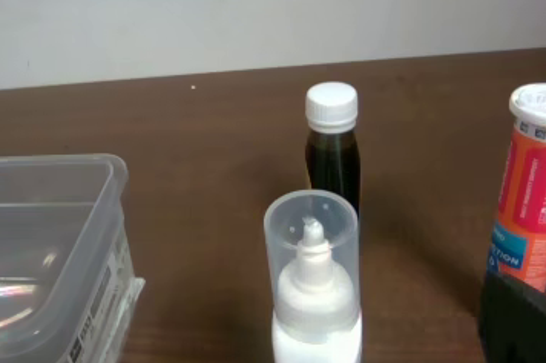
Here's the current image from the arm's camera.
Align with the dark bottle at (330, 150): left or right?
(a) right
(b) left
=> a
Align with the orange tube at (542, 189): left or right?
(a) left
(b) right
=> b
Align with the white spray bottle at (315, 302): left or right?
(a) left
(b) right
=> b
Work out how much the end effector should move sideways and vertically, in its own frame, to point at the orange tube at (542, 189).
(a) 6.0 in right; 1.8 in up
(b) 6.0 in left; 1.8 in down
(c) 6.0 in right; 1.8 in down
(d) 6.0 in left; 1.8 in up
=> c
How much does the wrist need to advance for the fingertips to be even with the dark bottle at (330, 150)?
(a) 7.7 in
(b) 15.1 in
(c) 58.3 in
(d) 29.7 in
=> a
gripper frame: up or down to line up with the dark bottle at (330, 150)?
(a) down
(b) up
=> a
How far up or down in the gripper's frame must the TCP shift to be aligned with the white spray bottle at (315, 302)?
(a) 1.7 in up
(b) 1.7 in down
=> b
